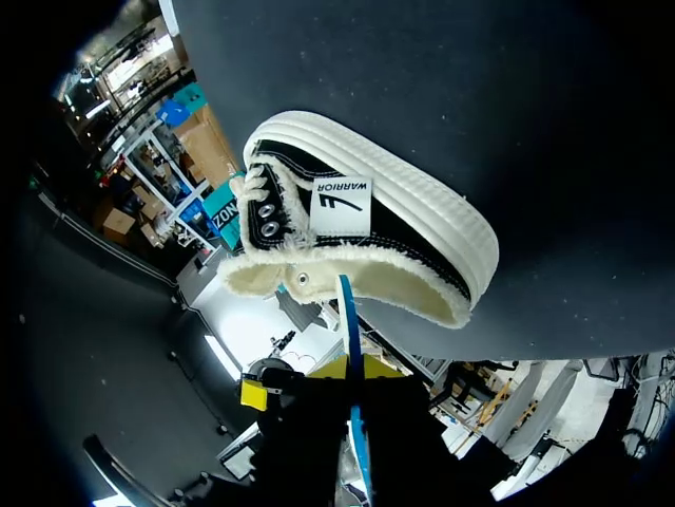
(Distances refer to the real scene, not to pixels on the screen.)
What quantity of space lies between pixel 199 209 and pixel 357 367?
10.133 feet

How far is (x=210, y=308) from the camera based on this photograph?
3245mm

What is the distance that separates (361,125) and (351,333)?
0.420 ft

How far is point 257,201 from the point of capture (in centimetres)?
14.1

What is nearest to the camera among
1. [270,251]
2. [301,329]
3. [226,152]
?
[270,251]

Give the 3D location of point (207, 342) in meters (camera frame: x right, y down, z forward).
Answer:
(-2.388, 1.212, 2.960)

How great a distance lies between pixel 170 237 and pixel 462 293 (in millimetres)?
3877

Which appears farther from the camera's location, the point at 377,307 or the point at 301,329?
the point at 301,329

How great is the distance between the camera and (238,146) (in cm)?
37.3

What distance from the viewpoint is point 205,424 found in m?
2.174

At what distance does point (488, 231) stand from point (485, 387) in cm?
210.1

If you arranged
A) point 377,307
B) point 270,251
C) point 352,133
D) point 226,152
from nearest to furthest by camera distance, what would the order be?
point 270,251
point 352,133
point 377,307
point 226,152

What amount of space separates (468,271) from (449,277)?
0.44 inches

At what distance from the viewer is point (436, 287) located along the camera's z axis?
4.26 inches

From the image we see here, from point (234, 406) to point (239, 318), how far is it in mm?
1484

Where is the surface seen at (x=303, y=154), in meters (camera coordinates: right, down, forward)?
(-0.034, -0.080, 0.138)

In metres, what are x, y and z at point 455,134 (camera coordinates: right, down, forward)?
(0.050, -0.064, 0.084)

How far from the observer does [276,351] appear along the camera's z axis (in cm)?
173.5

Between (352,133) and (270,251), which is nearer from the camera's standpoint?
(270,251)

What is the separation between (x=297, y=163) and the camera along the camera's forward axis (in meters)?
0.140

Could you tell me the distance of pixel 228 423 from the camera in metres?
2.480

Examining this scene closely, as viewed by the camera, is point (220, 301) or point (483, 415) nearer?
point (483, 415)

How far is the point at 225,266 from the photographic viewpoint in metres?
0.127
